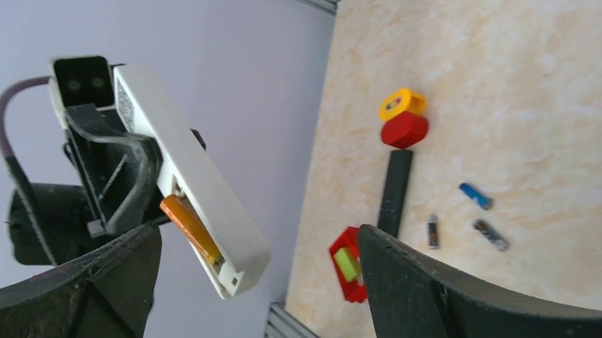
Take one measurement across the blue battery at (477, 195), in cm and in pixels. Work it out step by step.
Physical span: about 4.2 cm
Edge pixels: (460, 183), (491, 206)
Apparent span = sqrt((491 - 460)^2 + (206 - 183)^2) = 39 px
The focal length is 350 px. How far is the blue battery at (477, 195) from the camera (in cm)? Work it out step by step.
Depth = focal length * physical span / apparent span = 350 * 4.2 / 39 = 37.7 cm
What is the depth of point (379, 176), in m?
0.555
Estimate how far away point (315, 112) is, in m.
0.843
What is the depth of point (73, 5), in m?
0.642
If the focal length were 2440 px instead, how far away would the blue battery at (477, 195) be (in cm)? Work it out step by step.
Depth = focal length * physical span / apparent span = 2440 * 4.2 / 39 = 262.8 cm
